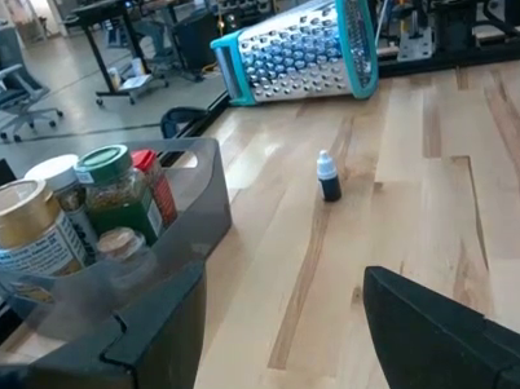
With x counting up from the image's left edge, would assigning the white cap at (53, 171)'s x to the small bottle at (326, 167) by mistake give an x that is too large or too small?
too small
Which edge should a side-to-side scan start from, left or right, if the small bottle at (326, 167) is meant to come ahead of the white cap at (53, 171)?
right
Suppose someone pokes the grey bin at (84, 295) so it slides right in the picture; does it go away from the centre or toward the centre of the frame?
toward the centre
